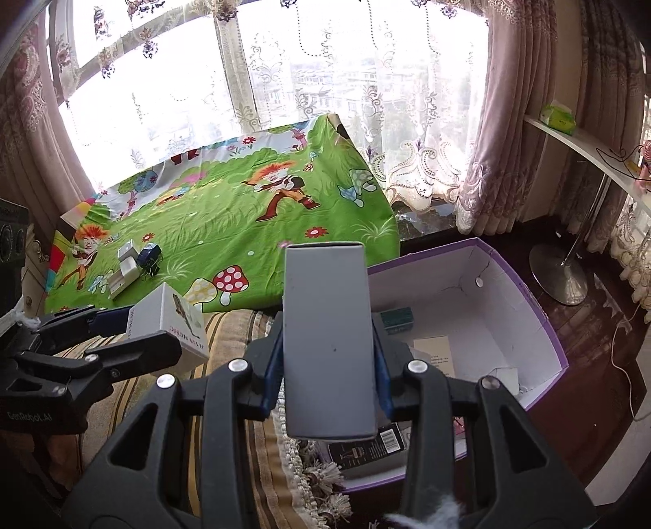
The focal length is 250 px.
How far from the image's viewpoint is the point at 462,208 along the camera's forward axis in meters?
1.06

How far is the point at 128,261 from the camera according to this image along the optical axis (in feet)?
1.23

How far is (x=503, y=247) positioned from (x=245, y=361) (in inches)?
53.62

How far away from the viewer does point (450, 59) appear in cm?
63.2

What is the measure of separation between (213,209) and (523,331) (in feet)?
2.00

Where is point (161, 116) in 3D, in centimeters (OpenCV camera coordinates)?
(-56.2, -45.6, 60.4)

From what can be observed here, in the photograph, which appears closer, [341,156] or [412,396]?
[412,396]

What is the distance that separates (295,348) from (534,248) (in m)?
1.48

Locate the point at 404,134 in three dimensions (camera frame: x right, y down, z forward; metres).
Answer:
(0.293, -0.465, 0.882)

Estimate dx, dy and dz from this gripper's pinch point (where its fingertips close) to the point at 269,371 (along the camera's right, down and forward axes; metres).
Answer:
(-0.022, 0.005, -0.051)

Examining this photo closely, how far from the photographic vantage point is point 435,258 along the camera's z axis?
0.34 meters

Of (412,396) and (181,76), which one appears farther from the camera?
(181,76)

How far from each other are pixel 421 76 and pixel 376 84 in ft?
0.61

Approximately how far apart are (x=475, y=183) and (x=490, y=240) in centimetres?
35.0

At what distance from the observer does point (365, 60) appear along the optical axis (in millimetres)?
641

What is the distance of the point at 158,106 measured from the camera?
1.887 ft

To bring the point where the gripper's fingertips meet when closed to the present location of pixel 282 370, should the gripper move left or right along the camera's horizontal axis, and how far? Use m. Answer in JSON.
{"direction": "left", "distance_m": 0.020}

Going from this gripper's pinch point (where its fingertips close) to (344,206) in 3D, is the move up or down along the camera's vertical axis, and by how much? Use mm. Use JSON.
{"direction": "up", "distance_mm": 114}

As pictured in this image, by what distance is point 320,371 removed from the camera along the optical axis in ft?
0.28

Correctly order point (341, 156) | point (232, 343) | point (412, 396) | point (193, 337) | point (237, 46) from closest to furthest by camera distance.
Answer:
point (412, 396)
point (193, 337)
point (232, 343)
point (341, 156)
point (237, 46)

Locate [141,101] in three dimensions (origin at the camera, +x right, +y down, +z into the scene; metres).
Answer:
(-0.624, -0.499, 0.535)

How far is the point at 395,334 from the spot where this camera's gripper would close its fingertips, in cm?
26.4

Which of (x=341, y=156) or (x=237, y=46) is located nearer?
(x=341, y=156)

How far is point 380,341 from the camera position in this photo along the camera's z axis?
93 millimetres

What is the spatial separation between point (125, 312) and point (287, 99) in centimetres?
79.0

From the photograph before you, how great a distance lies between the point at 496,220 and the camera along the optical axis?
98.4 centimetres

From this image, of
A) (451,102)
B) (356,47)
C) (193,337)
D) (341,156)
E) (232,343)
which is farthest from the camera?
(451,102)
